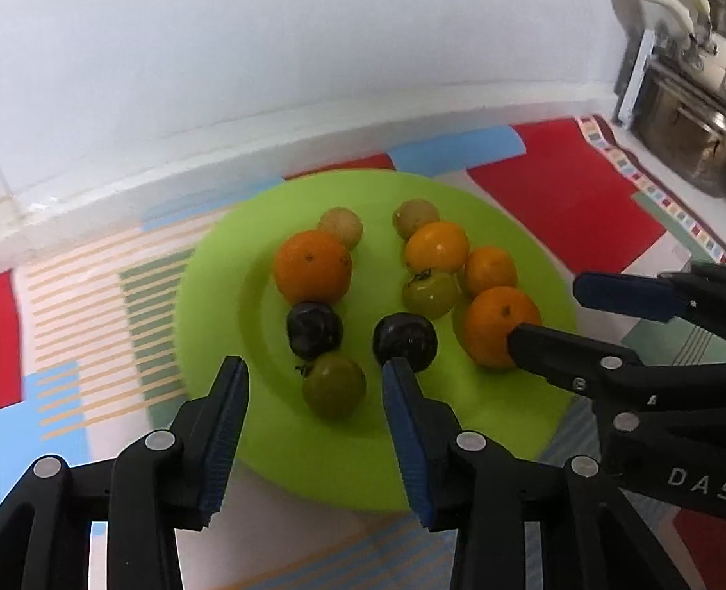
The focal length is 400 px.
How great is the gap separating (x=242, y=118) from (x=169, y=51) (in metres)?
0.072

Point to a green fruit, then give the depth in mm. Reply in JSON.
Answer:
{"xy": [334, 385], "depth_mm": 161}

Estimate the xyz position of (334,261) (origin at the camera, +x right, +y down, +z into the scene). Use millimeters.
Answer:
(-14, -16, 194)

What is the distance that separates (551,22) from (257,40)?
31.2 centimetres

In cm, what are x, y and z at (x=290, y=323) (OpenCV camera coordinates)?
(-3.3, 1.3, 18.1)

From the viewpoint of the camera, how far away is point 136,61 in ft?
0.557

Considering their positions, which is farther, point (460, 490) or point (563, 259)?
point (563, 259)

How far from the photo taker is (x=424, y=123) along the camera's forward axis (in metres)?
0.305

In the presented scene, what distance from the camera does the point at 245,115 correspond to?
0.237 meters

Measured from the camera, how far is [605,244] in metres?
0.281

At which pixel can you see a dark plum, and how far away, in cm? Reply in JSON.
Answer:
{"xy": [405, 342], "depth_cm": 17.7}

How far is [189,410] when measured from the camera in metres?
0.092

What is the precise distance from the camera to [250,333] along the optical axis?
0.192 meters

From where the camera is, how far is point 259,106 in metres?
0.238

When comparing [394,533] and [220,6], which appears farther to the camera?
[220,6]

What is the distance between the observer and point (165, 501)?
2.51 inches

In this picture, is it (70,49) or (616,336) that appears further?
(616,336)

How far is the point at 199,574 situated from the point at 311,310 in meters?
0.132

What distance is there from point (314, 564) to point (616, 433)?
125 millimetres
